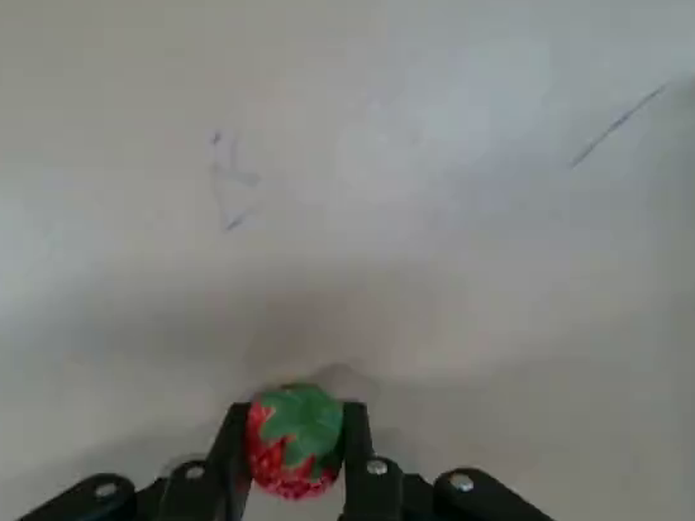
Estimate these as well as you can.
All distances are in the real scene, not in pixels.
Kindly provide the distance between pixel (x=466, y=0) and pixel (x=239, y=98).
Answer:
In the real scene, pixel (x=466, y=0) and pixel (x=239, y=98) are separated by 8.1 centimetres, point to point.
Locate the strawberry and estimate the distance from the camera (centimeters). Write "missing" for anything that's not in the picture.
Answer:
(x=294, y=441), 12.7 centimetres
